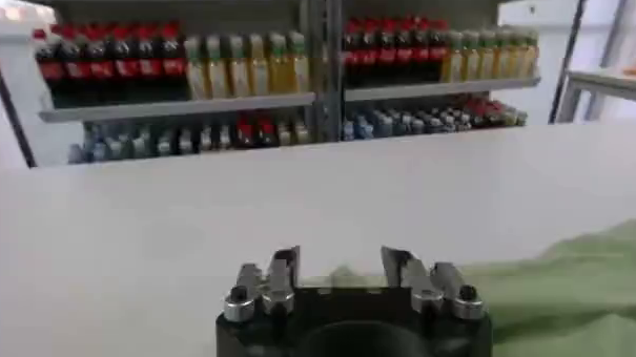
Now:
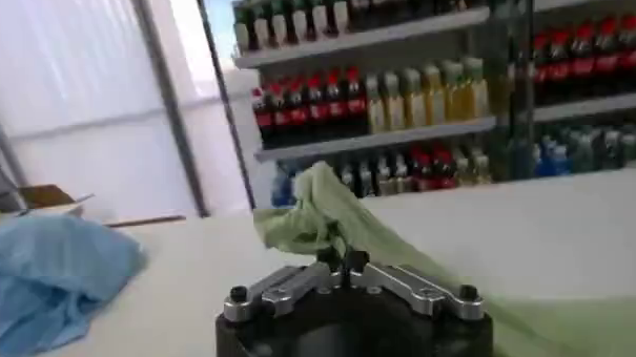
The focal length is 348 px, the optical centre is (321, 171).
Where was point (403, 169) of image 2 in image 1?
[225, 140]
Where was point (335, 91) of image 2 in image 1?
[148, 48]
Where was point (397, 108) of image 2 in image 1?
[219, 75]
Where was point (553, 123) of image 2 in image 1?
[365, 104]
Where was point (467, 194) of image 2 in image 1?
[236, 158]
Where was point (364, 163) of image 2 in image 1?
[185, 131]
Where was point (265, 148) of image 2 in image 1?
[57, 106]
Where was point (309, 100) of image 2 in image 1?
[115, 53]
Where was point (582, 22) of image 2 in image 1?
[393, 18]
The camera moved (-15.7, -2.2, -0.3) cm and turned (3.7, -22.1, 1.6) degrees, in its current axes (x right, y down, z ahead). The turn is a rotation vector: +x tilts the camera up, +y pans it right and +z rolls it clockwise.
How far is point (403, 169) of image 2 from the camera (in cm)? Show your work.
Match in image 1: (225, 140)
Lens distortion: small
Without the rotation = (225, 140) rotated by (-3.7, 22.1, -1.6) degrees = (361, 164)
Parallax in x = 361 - 403 = -42 px
Pixels from centre = 361 - 321 = 40 px
Depth = (focal length × move right - pixels from centre × move ahead) / parallax = (348 × (-15.7) - 40 × (-0.3)) / (-42) = (-5463.6 - (-12)) / (-42) = -5451.6 / (-42) = 129.8 cm
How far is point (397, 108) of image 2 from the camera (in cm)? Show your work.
Match in image 1: (219, 75)
Lens distortion: small
Without the rotation = (219, 75) rotated by (-3.7, 22.1, -1.6) degrees = (354, 103)
Parallax in x = 354 - 397 = -43 px
Pixels from centre = 354 - 321 = 33 px
Depth = (focal length × move right - pixels from centre × move ahead) / parallax = (348 × (-15.7) - 33 × (-0.3)) / (-43) = (-5463.6 - (-9.9)) / (-43) = -5453.7 / (-43) = 126.8 cm
